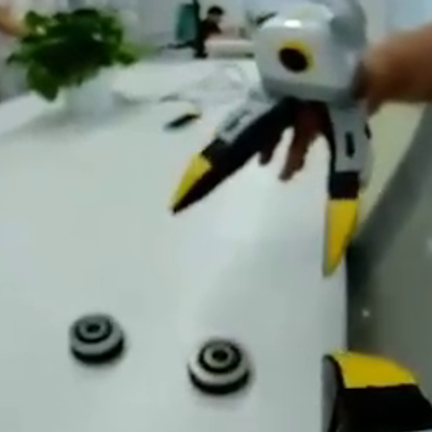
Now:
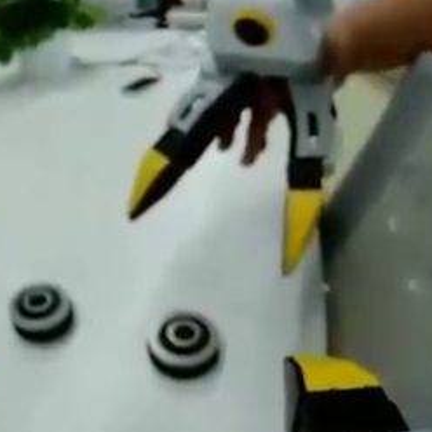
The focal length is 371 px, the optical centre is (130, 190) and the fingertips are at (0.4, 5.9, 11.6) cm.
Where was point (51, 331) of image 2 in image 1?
[103, 355]
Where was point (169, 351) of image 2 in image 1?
[207, 371]
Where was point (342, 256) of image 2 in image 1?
[369, 283]
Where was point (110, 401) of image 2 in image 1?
[152, 416]
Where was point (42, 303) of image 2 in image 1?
[97, 331]
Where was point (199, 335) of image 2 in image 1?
[232, 357]
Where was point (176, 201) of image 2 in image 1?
[219, 225]
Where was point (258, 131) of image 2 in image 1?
[298, 151]
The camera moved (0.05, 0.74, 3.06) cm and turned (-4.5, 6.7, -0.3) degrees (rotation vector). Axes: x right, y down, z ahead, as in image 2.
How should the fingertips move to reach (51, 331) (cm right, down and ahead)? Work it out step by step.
Match in image 1: (103, 355)
Lens distortion: too large to triangulate
Depth ≈ 22.2 cm
Right of the camera ≈ -5.1 cm
Down from the camera ≈ 9.0 cm
From the fingertips = (right, down, depth) - fingertips = (-5.1, 9.0, 22.2) - (0.4, 5.9, 11.6) = (-5.5, 3.1, 10.6) cm
Would the fingertips close on that exact spot? no
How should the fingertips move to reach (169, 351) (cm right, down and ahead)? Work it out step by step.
Match in image 1: (207, 371)
Lens distortion: too large to triangulate
Depth ≈ 19.8 cm
Right of the camera ≈ 2.3 cm
Down from the camera ≈ 9.2 cm
From the fingertips = (right, down, depth) - fingertips = (2.3, 9.2, 19.8) - (0.4, 5.9, 11.6) = (1.9, 3.3, 8.2) cm
Would the fingertips close on that exact spot? no
